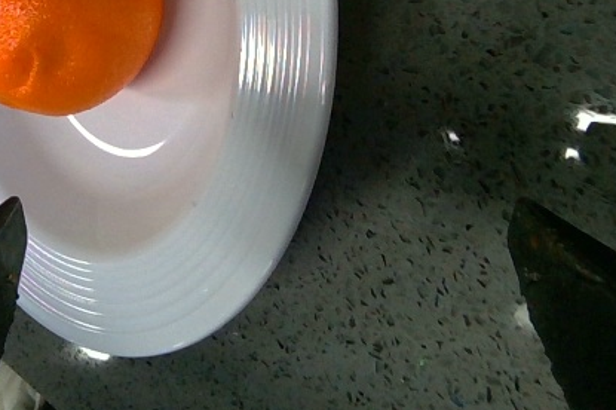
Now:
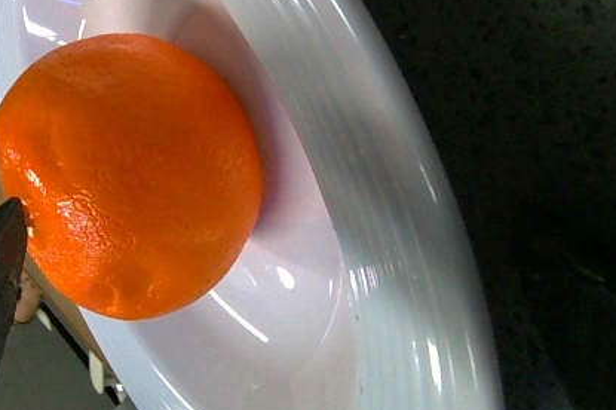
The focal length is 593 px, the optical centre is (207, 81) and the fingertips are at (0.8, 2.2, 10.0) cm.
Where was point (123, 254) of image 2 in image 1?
[55, 20]
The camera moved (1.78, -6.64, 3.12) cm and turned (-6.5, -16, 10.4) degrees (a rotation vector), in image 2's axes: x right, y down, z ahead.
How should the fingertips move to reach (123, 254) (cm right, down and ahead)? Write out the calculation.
Same point in image 1: (55, 20)
Lens distortion: small
Corrected for the turn = (55, 20) rotated by (6.5, 16, -10.4) degrees = (208, -33)
Disparity in y = -33 - 254 = -287 px
Pixels from centre = -33 - 81 = -114 px
Depth = (focal length * move down - pixels from centre * move ahead) / disparity = (593 * (-6.64) - (-114) * 3.12) / (-287) = (-3937.52 - (-355.68)) / (-287) = -3581.84 / (-287) = 12.5 cm
Right of the camera = (x - centre x) * depth / focal length = (123 - 207) * 12.5 / 593 = -1.8 cm
Down from the camera = (y - centre y) * depth / focal length = (254 - 81) * 12.5 / 593 = 3.6 cm
From the fingertips = (right, down, depth) - fingertips = (-1.8, 3.6, 12.5) - (0.8, 2.2, 10.0) = (-2.6, 1.4, 2.5) cm
If I closed now, would that point be between the fingertips? no
